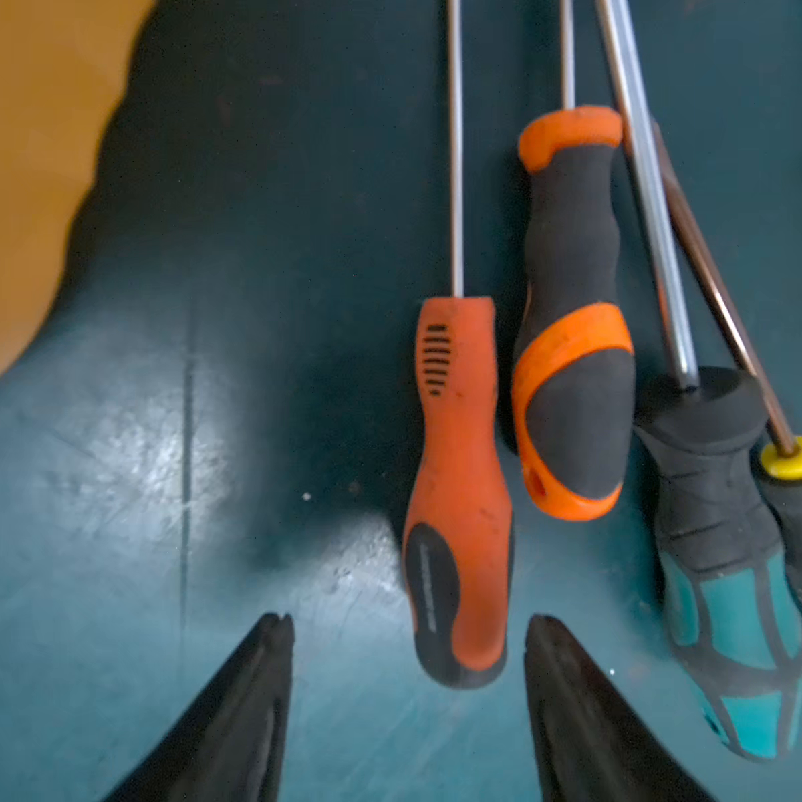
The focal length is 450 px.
> how far to the teal-handled screwdriver located at (735,627) from the fingertips
Answer in millimetres. Digits only.
81
